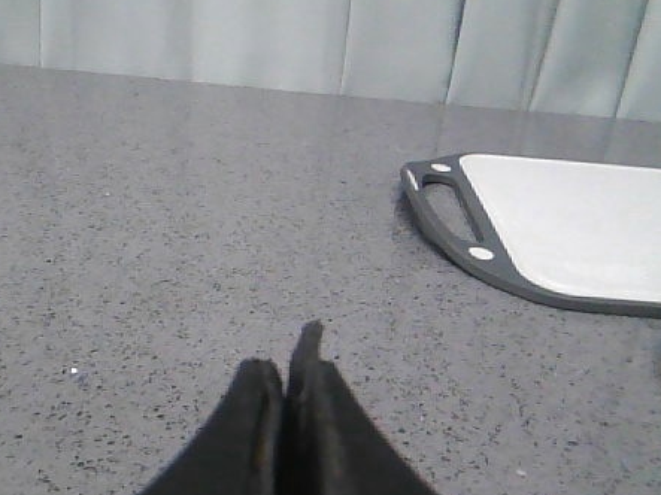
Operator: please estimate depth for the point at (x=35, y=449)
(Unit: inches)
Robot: It's about 10.8 in away.
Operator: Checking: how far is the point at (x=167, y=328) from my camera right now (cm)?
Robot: 35.5 cm from the camera.
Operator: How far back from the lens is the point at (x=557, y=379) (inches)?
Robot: Estimated at 14.0 in.
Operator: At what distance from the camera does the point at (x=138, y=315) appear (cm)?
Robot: About 36.3 cm from the camera.
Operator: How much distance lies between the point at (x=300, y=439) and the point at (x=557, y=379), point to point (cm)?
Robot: Roughly 27.4 cm.
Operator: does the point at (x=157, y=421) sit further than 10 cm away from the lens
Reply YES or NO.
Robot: YES
